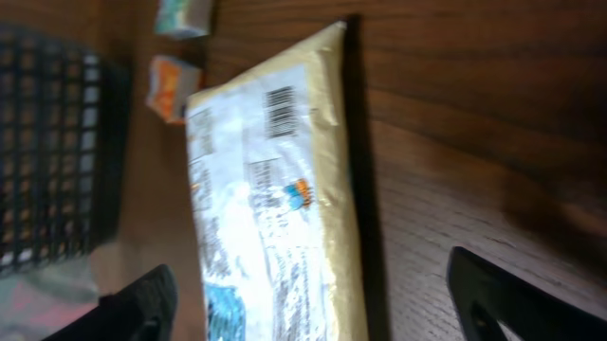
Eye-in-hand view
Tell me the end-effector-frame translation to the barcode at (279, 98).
Left: 0.4 inches / up: 1.5 inches / forward: 3.4 inches.

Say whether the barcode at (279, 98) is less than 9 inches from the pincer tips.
Yes.

